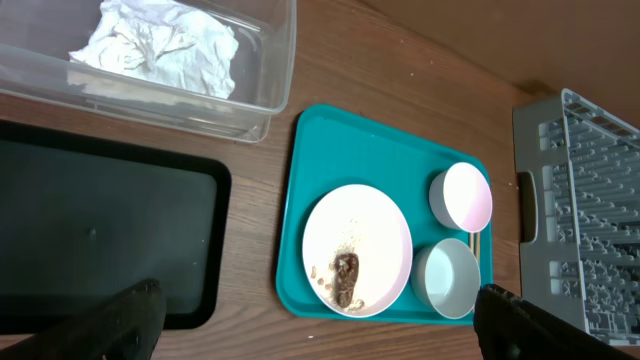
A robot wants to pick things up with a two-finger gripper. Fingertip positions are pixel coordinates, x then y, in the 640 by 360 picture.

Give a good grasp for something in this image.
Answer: [[414, 314], [427, 276]]

